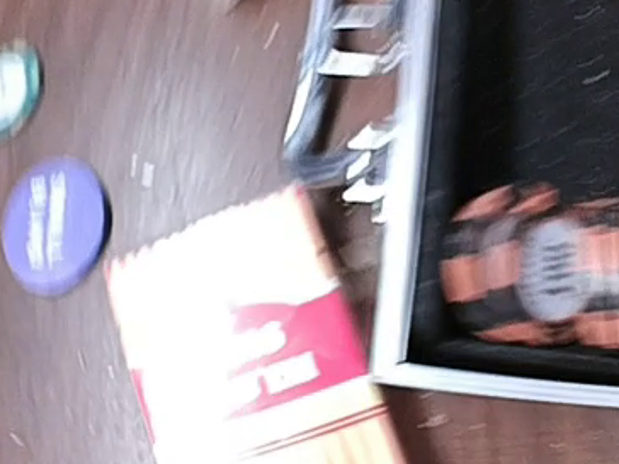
(1) I'd like the distance from the camera to the point at (259, 174). (Unit: metres)
Solution: 0.18m
(2) closer one? the point at (201, 226) / the point at (419, 379)
Solution: The point at (419, 379)
(3) please estimate depth for the point at (191, 102)
(Unit: metres)
Solution: 0.20m
(4) Depth to the point at (235, 126), please. (Unit: metres)
Solution: 0.19m
(5) How far into the scene is the point at (306, 22), counting from the camera (metres)?
Solution: 0.19m
